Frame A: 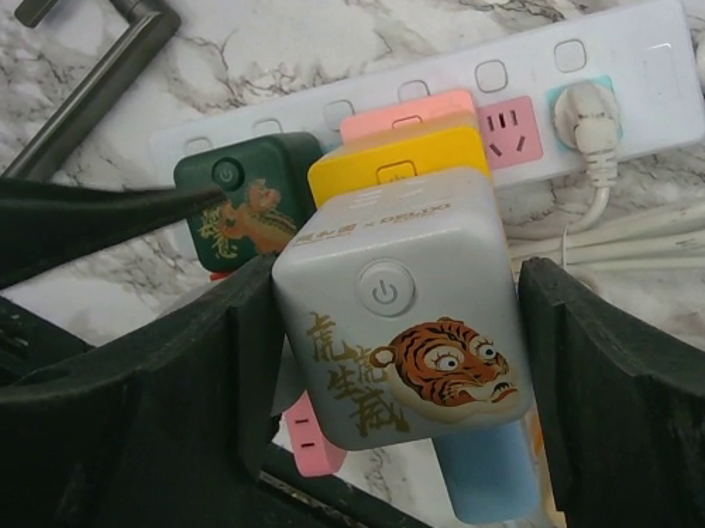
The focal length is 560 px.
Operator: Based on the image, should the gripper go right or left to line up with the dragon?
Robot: Left.
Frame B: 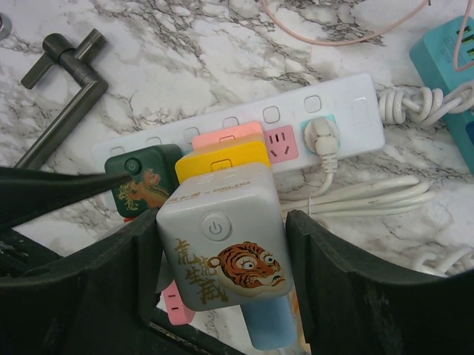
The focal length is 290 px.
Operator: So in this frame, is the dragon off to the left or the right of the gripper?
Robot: Left.
